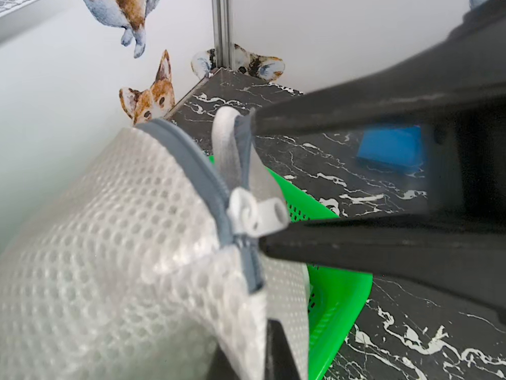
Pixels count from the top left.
Q1. Q: how far are the fingertips from the laundry bag at <94, 269>?
a: 26 millimetres
b: 150 millimetres
c: 84 millimetres
d: 47 millimetres
A1. d

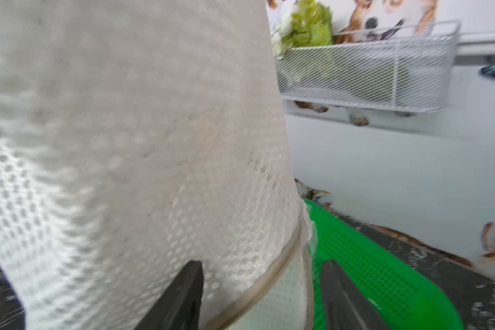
Q2. Q: how far are the fingertips from the green tray at <383, 280>?
a: 237 millimetres
b: 750 millimetres
c: 422 millimetres
A2. c

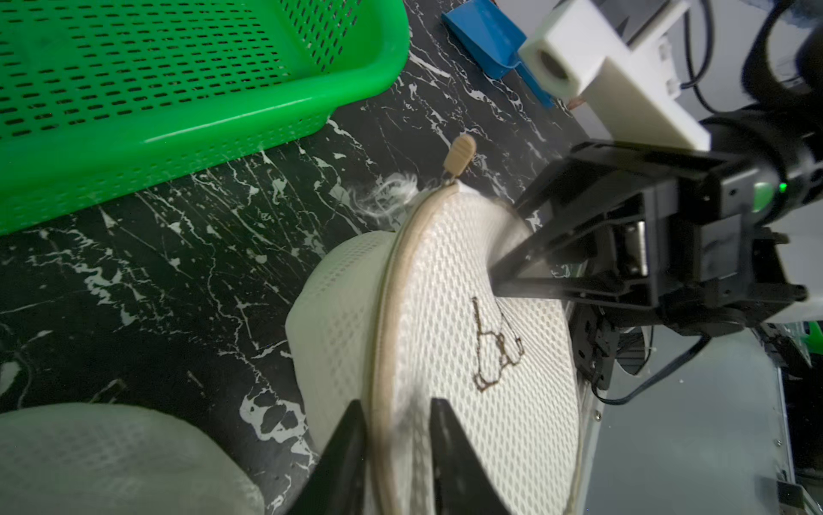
Q3. Q: how far are the fingertips from the bag at <468, 334>?
a: 43 millimetres
b: 26 millimetres
c: 71 millimetres
A3. a

